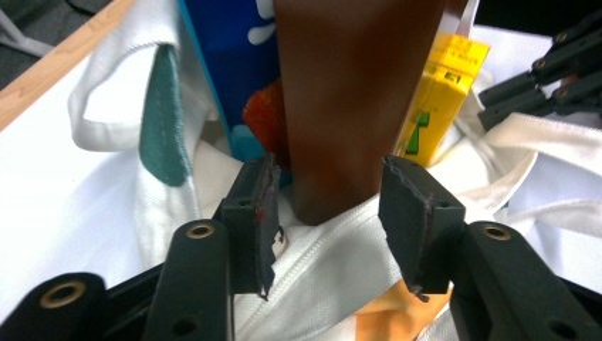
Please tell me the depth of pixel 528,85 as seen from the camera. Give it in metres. 0.219 metres
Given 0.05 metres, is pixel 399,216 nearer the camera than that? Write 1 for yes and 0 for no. 0
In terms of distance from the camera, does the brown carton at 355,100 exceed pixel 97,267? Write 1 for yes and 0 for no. 0
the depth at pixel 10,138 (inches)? 10.7 inches
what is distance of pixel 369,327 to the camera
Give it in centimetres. 15.8 centimetres
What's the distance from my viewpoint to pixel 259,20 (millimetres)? 125 millimetres
